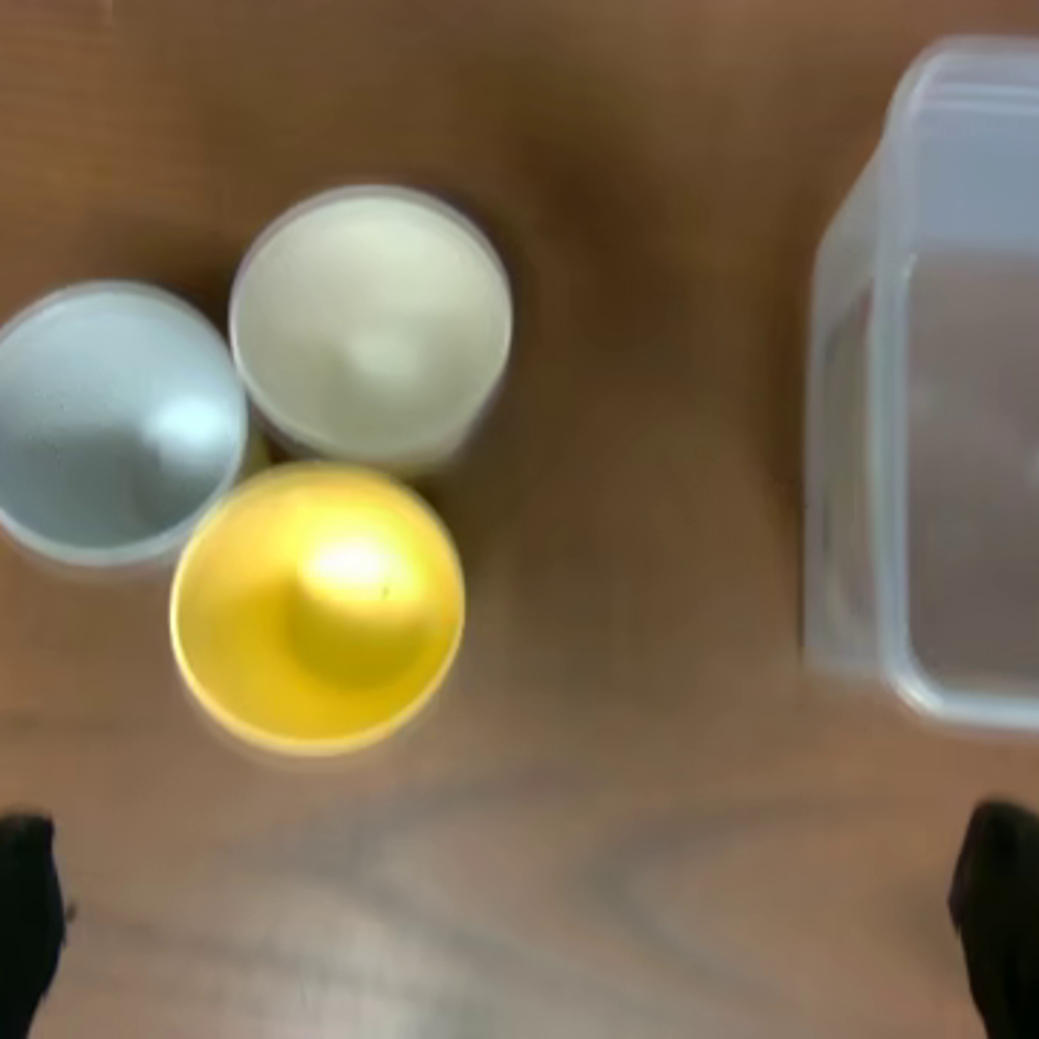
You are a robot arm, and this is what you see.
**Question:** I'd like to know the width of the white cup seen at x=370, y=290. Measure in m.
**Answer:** 0.076 meters

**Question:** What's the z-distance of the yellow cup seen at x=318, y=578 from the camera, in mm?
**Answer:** 297 millimeters

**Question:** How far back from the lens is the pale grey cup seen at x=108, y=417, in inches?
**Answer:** 12.0 inches

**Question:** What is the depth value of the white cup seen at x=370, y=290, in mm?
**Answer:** 276 millimeters

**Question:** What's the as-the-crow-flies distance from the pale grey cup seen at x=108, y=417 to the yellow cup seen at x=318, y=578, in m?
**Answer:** 0.088 meters

